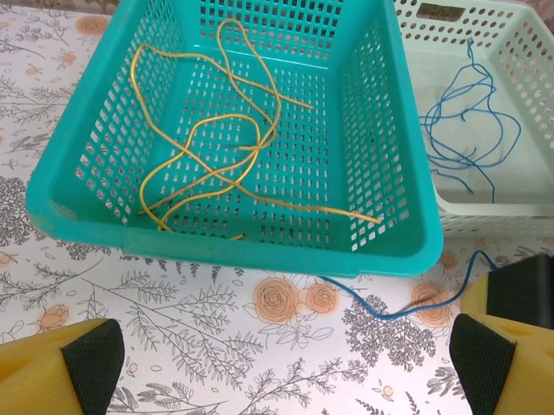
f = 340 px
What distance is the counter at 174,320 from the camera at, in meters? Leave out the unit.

0.273

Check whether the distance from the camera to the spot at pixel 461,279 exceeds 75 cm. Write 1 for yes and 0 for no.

0

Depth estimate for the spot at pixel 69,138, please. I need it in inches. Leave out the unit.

8.6

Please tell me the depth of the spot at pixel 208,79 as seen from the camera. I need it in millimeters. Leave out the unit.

408

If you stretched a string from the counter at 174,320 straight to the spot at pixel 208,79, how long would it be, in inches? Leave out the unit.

11.0

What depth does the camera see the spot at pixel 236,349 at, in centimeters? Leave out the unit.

27.0

